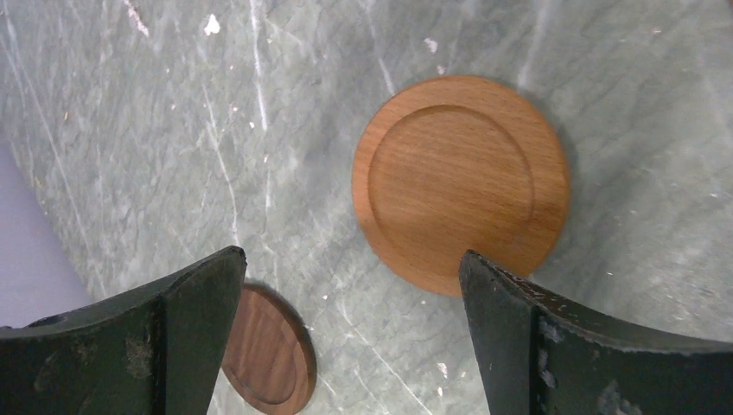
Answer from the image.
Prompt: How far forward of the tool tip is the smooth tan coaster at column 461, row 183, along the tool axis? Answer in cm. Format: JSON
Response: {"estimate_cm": 2.1}

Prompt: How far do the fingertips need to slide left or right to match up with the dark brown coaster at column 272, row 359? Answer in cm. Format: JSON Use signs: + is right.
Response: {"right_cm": -5.2}

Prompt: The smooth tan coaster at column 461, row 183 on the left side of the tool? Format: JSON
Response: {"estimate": false}

